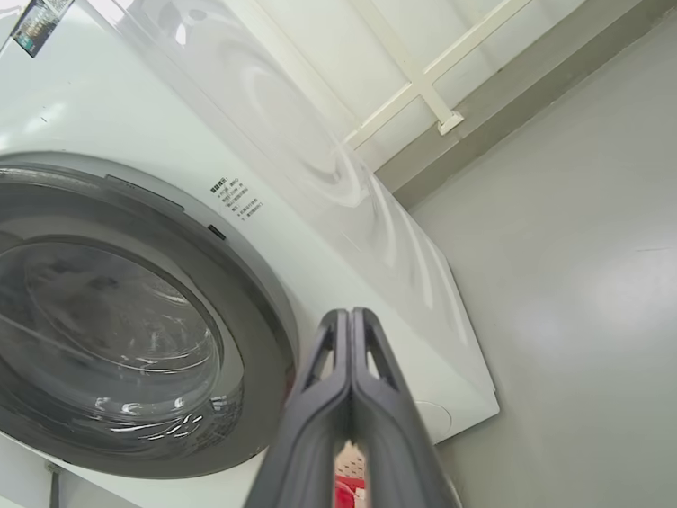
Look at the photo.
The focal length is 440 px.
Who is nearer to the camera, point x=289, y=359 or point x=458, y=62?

point x=289, y=359

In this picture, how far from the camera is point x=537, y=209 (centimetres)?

approximately 84.9 centimeters

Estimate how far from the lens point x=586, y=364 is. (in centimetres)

approximately 55.9 centimeters

